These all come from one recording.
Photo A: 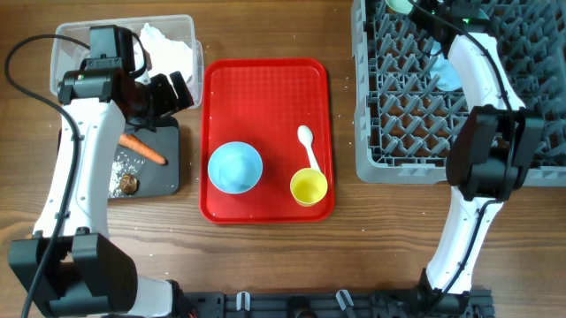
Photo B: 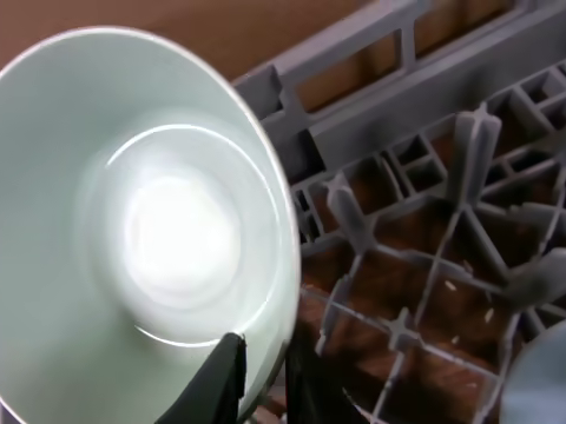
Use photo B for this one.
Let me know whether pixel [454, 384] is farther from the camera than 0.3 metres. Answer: No.
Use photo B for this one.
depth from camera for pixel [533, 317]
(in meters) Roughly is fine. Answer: 0.17 metres.
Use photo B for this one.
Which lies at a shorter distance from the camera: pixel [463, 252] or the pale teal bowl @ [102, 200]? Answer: The pale teal bowl @ [102, 200].
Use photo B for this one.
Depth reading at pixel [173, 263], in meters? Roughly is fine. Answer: 0.14 metres.
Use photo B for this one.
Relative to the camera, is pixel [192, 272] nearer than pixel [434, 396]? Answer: Yes.
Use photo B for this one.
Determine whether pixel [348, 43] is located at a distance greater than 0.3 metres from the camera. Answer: No.
